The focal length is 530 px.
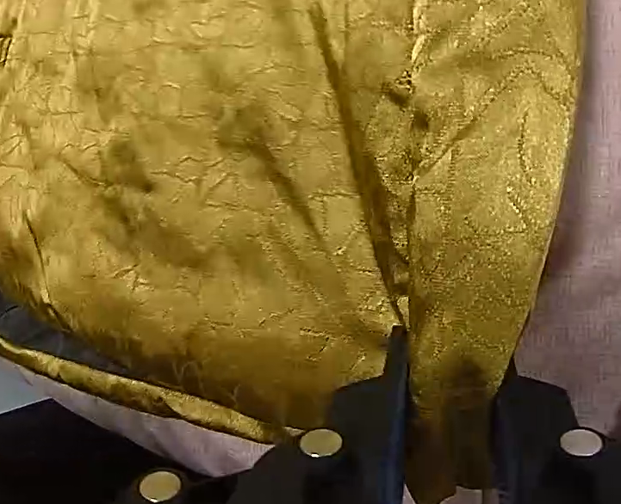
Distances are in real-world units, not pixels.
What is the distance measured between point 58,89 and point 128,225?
0.083 meters

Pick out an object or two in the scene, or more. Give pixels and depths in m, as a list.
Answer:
- gold satin jacket (207,27): 0.173 m

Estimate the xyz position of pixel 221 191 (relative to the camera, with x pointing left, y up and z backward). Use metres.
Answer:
(0.030, 0.019, -0.173)

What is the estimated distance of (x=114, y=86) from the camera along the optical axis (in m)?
0.197

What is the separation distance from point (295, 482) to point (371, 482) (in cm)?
1.2

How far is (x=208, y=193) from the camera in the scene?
0.577 feet

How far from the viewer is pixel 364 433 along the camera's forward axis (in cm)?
9.0

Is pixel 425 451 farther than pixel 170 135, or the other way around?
pixel 170 135

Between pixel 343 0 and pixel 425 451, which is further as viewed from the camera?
pixel 343 0

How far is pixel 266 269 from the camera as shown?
0.548 ft

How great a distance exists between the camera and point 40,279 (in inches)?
8.62

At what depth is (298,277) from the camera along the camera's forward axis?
162 millimetres

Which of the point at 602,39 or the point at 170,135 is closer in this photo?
the point at 602,39

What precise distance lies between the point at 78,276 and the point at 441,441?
163 millimetres

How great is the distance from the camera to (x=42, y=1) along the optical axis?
0.230 metres

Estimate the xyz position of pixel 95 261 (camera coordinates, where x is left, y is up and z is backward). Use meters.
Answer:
(0.089, -0.005, -0.203)

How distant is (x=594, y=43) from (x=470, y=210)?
0.066m

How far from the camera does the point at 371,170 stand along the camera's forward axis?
146 millimetres
